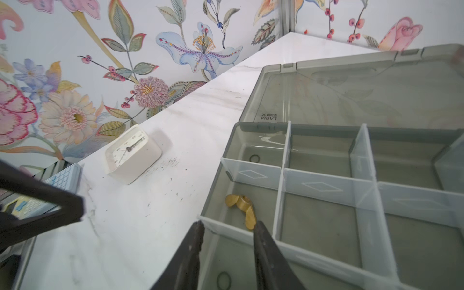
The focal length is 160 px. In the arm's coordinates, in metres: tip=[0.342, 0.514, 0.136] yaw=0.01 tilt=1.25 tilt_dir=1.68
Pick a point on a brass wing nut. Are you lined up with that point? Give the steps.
Brass wing nut: pixel (243, 202)
Where the gripper would land if lowered vertically: (253, 262)
Error right in the image ≈ -0.002 m
Error up in the image ≈ 0.054 m
Image right, in the arm's axes = (cos(yaw), sin(yaw)) = (cos(0.01), sin(0.01)) = (1.000, 0.010)
Image up, in the arm's axes = (-sin(yaw), cos(yaw)) = (-0.010, 1.000)
Move = error right × image right + error up × image up = -0.002 × (1.000, 0.010) + 0.054 × (-0.010, 1.000) = (-0.003, 0.054) m
Goal = tip + move = (0.342, 0.514) + (-0.003, 0.054) = (0.339, 0.568) m
Length of the move = √((-0.003)² + 0.054²) = 0.054 m
Lined up (within 0.02 m)? 0.054 ≥ 0.02, so no
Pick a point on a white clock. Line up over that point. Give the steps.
White clock: pixel (133, 152)
Where the gripper would land if lowered vertically: (253, 262)
Error right in the image ≈ -0.187 m
Error up in the image ≈ 0.151 m
Image right, in the arm's axes = (cos(yaw), sin(yaw)) = (cos(0.01), sin(0.01)) = (1.000, 0.010)
Image up, in the arm's axes = (-sin(yaw), cos(yaw)) = (-0.010, 1.000)
Move = error right × image right + error up × image up = -0.187 × (1.000, 0.010) + 0.151 × (-0.010, 1.000) = (-0.189, 0.149) m
Goal = tip + move = (0.342, 0.514) + (-0.189, 0.149) = (0.153, 0.663) m
Length of the move = √((-0.189)² + 0.149²) = 0.241 m
Lined up already (within 0.02 m)? 0.241 ≥ 0.02, so no
